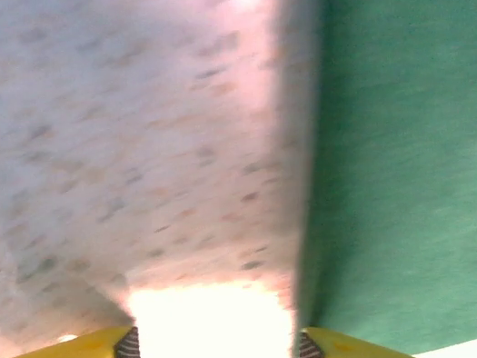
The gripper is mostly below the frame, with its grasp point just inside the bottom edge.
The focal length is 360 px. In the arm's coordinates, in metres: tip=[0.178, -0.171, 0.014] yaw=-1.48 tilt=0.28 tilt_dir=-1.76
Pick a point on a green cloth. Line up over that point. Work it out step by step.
Green cloth: at (402, 267)
Where the gripper would land: (210, 325)
Gap right in the image ≈ 0.054 m
Gap up in the image ≈ 0.014 m
Image right, in the arm's axes = (cos(yaw), sin(yaw)) = (cos(-1.48), sin(-1.48)) = (0.091, -0.996)
Image up, in the arm's axes = (-sin(yaw), cos(yaw)) = (0.996, 0.091)
Move = gap right * image right + gap up * image up = 0.054 * (0.091, -0.996) + 0.014 * (0.996, 0.091) = (0.019, -0.053) m
Goal = tip + move = (0.178, -0.171) + (0.019, -0.053) = (0.197, -0.224) m
Distance to move = sqrt(0.019^2 + (-0.053)^2) = 0.056 m
Lined up before the move (within 0.02 m)? 0.056 >= 0.02, so no
